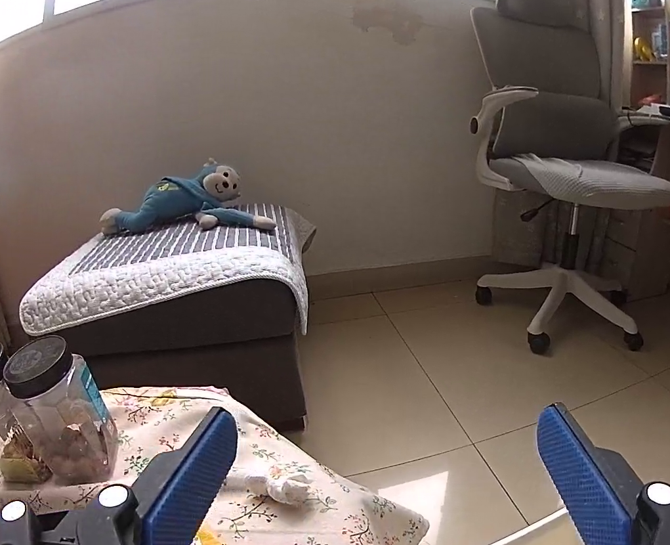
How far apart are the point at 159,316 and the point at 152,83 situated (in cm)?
80.1

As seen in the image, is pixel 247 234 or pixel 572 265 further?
pixel 572 265

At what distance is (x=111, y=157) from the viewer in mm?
1094

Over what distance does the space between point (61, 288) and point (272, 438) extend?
19.75 inches

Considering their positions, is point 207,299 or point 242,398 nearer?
point 207,299

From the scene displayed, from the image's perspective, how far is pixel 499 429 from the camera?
2.475 ft

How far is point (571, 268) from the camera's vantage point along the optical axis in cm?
111.9

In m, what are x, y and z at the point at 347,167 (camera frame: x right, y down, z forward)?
(0.034, -0.334, 1.258)

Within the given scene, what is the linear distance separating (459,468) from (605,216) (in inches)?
43.76

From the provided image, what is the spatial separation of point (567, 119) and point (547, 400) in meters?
0.851

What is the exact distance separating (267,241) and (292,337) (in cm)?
18.6

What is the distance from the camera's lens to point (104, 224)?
34.74 inches

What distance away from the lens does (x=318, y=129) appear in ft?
3.931

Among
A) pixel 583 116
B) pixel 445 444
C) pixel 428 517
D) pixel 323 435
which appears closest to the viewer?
pixel 428 517

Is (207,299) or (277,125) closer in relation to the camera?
(207,299)

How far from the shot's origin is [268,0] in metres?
1.019

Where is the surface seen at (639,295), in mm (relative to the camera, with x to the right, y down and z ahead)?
(1145, 66, 1218)

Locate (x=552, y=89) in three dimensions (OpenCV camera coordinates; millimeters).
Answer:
(669, -604, 1067)

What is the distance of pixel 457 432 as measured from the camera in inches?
30.20

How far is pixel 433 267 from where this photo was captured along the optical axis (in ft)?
4.689

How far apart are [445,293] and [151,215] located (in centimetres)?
97.3

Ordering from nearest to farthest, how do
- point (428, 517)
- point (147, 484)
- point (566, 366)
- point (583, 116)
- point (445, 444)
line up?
point (147, 484) → point (428, 517) → point (445, 444) → point (566, 366) → point (583, 116)

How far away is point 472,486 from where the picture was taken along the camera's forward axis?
63.1cm
